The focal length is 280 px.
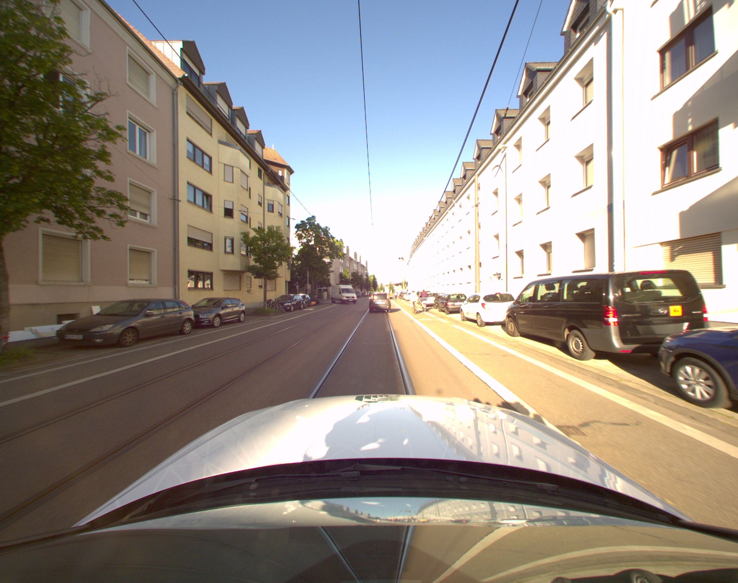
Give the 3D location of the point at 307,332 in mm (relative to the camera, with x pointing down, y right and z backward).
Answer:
(1621, -2533, -10566)

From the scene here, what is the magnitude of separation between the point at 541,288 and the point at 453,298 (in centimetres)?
1058

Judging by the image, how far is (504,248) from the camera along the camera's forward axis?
58.0 ft

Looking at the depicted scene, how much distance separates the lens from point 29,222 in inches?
275

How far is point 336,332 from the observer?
10.3 metres

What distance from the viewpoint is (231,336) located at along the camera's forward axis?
33.4 feet

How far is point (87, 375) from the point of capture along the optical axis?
5.47m

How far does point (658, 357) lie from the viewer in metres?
4.32

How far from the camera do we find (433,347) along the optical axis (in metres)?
7.62

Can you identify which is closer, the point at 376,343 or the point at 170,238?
the point at 376,343

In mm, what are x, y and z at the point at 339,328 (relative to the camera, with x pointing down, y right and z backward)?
(1600, -1456, -11652)

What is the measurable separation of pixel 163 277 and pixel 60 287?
4.93 meters

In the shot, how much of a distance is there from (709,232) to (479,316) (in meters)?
6.84

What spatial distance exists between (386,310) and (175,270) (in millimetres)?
13247

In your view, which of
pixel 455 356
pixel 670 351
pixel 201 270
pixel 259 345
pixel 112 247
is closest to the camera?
pixel 670 351

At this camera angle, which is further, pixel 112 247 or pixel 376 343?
pixel 112 247

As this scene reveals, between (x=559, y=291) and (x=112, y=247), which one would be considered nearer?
(x=559, y=291)

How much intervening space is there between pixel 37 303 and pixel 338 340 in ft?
34.7

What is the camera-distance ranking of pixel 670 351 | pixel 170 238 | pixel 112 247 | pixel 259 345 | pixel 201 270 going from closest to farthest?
pixel 670 351
pixel 259 345
pixel 112 247
pixel 170 238
pixel 201 270

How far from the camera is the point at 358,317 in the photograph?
16.5 meters

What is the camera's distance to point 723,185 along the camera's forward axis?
647cm

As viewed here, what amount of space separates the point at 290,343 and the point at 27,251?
959 centimetres

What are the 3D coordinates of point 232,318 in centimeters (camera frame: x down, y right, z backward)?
(156, -780, -1517)
